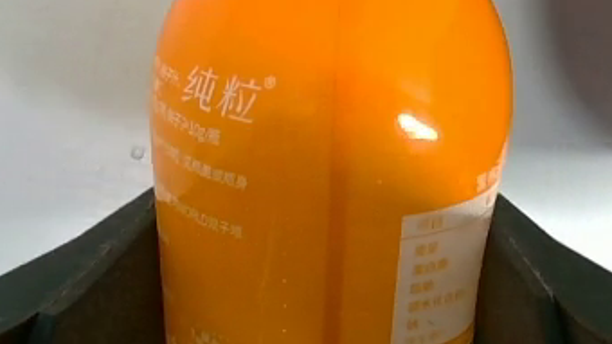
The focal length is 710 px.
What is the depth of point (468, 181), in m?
0.102
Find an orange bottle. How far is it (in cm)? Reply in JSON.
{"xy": [333, 76], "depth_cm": 9.1}
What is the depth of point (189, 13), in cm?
10.1
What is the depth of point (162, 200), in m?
0.112
